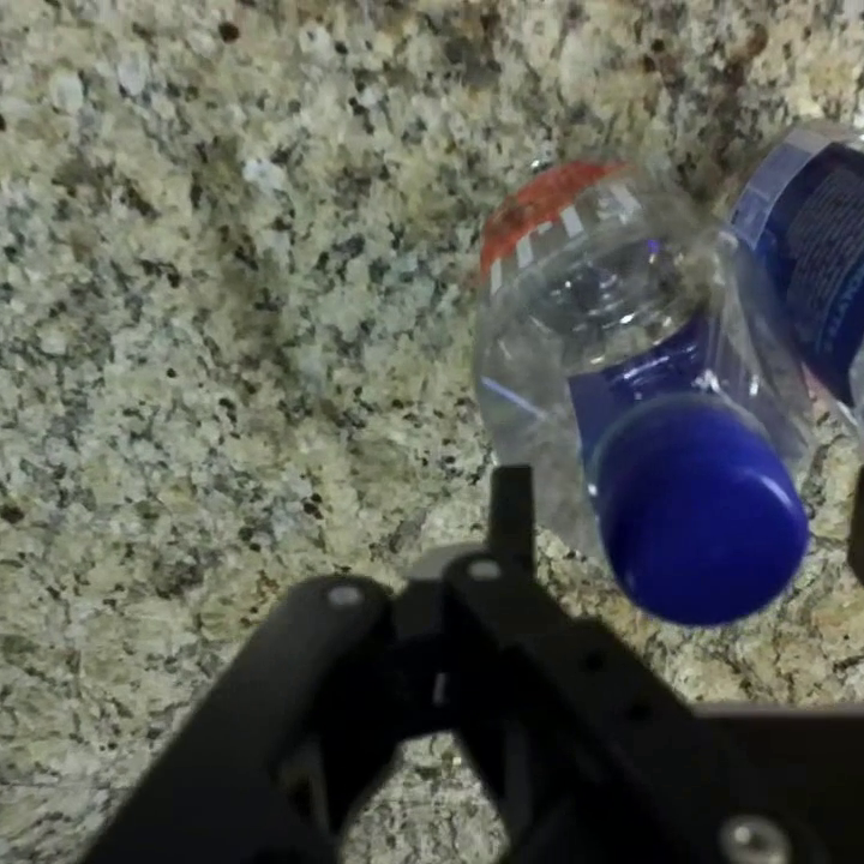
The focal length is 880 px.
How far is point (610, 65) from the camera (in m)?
0.266
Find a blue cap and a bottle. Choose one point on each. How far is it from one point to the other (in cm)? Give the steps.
Blue cap: pixel (700, 511), depth: about 12.6 cm
Bottle: pixel (630, 400), depth: about 15.5 cm
Gap across the image: about 1.8 cm
Depth gap = 15.5 - 12.6 = 2.9 cm
Distance = sqrt(gap across the image^2 + depth gap^2) = sqrt(1.8^2 + 2.9^2) = 3.4 cm
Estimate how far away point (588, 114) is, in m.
0.272
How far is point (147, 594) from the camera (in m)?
0.335
